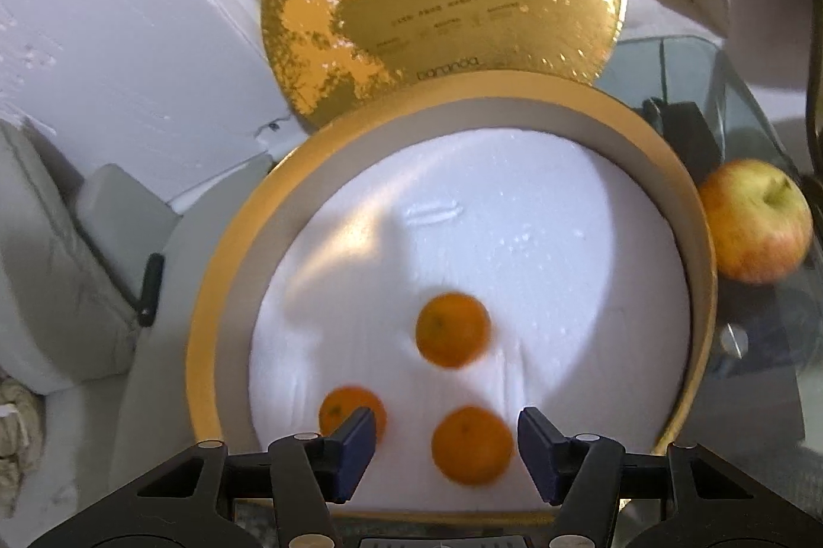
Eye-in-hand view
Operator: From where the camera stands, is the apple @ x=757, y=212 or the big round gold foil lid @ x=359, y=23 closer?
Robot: the apple
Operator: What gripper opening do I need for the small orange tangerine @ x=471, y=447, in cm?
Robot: roughly 4 cm
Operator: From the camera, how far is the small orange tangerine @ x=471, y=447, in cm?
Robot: roughly 23 cm
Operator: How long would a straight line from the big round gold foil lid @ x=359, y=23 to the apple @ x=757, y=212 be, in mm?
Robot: roughly 376 mm
